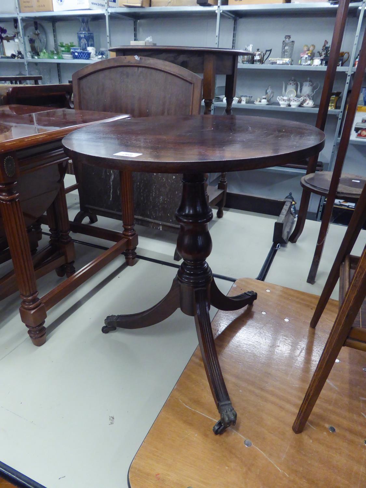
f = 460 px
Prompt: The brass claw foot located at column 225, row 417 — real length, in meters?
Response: Around 0.082 meters

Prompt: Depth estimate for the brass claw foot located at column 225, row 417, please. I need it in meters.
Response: Around 1.037 meters

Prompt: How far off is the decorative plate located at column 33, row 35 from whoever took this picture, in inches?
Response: Around 139.3 inches

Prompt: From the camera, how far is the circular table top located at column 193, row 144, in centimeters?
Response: Around 99.6 centimeters

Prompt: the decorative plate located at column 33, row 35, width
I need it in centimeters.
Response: Around 23.7 centimeters

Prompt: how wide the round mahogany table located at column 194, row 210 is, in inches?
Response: Around 24.0 inches

